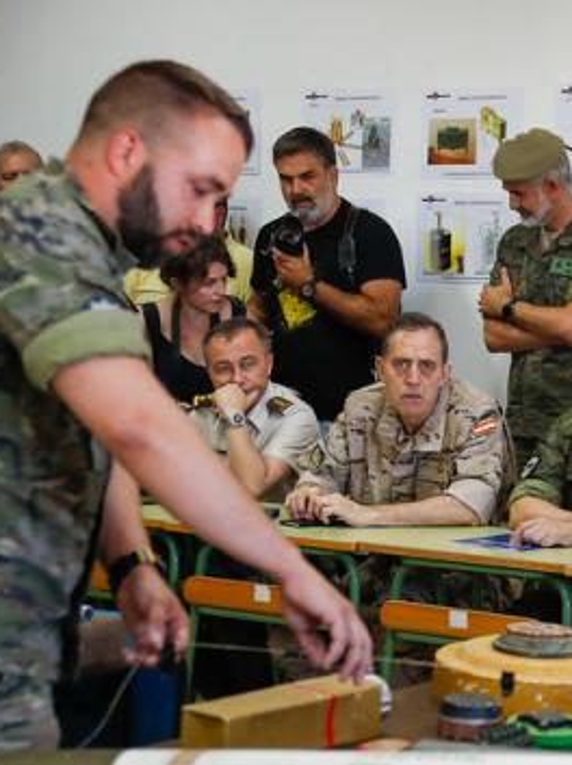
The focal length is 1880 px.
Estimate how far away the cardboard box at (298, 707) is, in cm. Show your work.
Edge pixels: (181, 710), (389, 710)
Real size ≈ 26.8 cm
Size in pixels = 389 − 181 = 208 px
Depth = focal length × real size / size in pixels = 1880 × 26.8 / 208 = 242.2 cm
